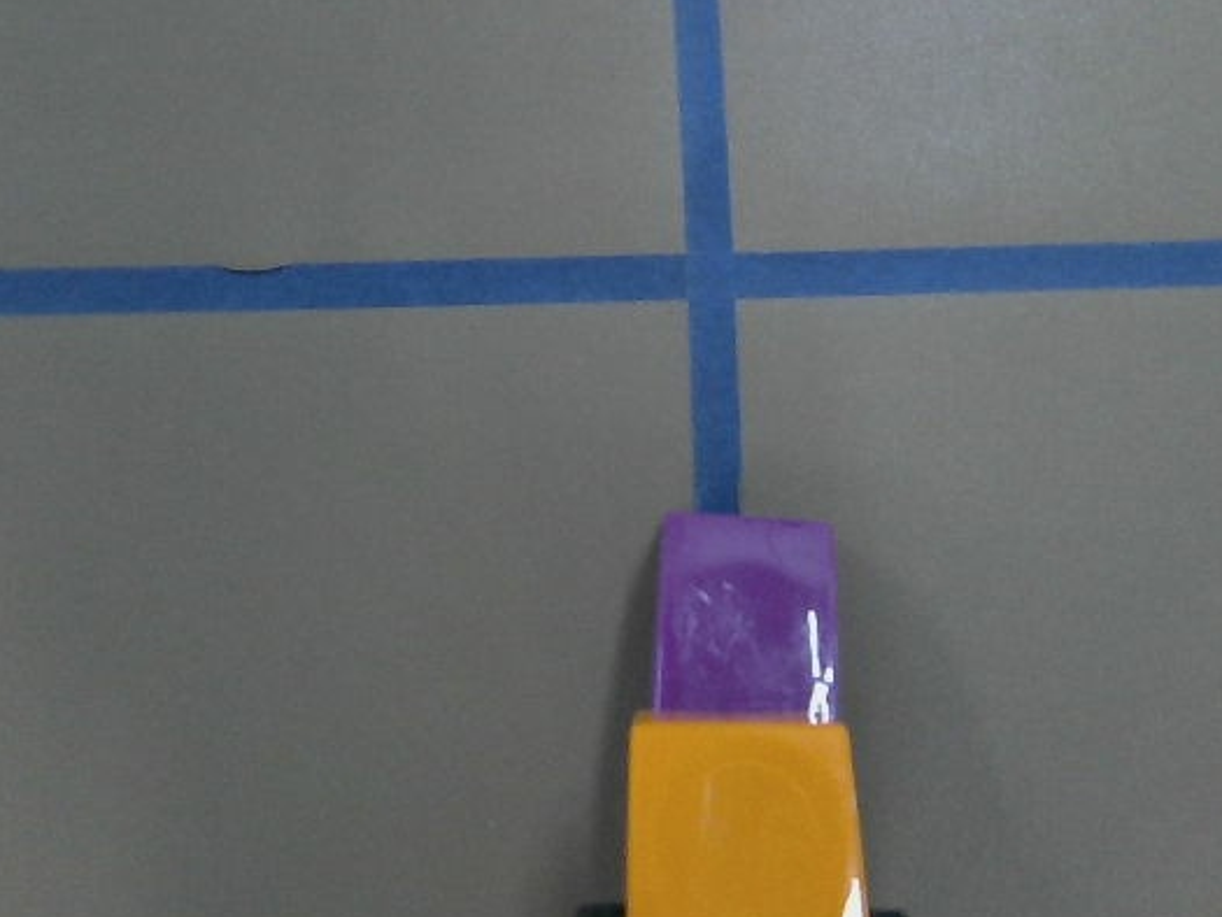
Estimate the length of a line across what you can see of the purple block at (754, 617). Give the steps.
Actual span ≈ 3.0 cm
Endpoints: (657, 613), (836, 621)
Span in the image = sqrt((836 - 657)^2 + (621 - 613)^2) = 179 px
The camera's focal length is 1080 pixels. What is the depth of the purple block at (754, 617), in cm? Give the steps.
Depth = focal length * actual span / span in the image = 1080 * 3.0 / 179 = 18.1 cm
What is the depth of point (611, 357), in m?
0.22
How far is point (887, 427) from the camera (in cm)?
21.7
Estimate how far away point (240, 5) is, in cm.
23.3
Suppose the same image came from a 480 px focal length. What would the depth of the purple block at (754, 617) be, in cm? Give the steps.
Depth = focal length * actual span / span in the image = 480 * 3.0 / 179 = 8.0 cm
